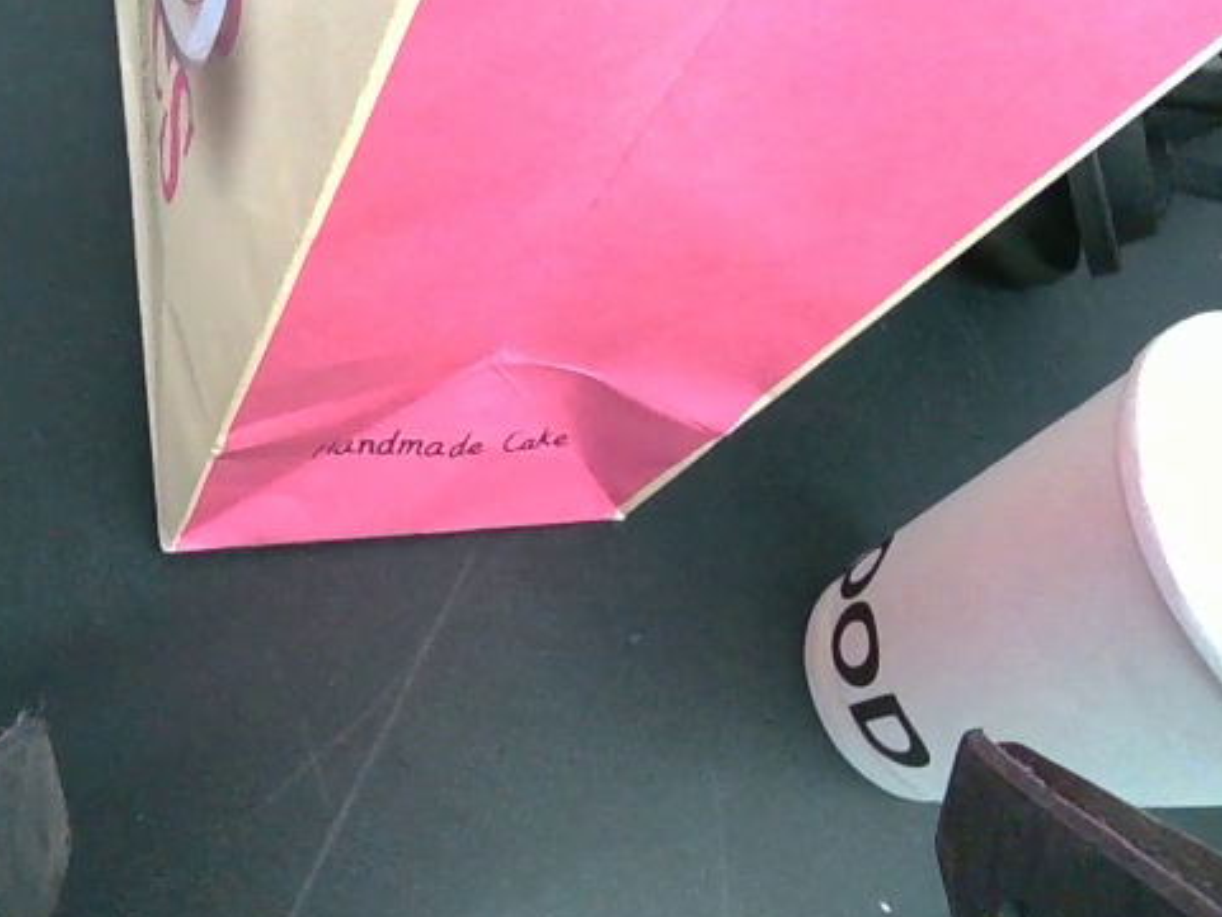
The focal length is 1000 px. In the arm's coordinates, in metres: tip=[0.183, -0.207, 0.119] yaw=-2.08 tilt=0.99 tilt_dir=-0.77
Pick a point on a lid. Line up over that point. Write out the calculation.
Lid: pixel (1215, 410)
Spot straight below the gripper: (292, 884)
Error right in the image ≈ 0.128 m
Error up in the image ≈ 0.069 m
Image right, in the arm's axes = (cos(yaw), sin(yaw)) = (cos(-2.08), sin(-2.08)) = (-0.487, -0.873)
Image up, in the arm's axes = (-sin(yaw), cos(yaw)) = (0.873, -0.487)
Move = error right * image right + error up * image up = 0.128 * (-0.487, -0.873) + 0.069 * (0.873, -0.487) = (-0.002, -0.145) m
Goal = tip + move = (0.183, -0.207) + (-0.002, -0.145) = (0.181, -0.352) m
Length of the move = sqrt((-0.002)^2 + (-0.145)^2) = 0.145 m
Lined up before the move (within 0.02 m)? 0.145 >= 0.02, so no
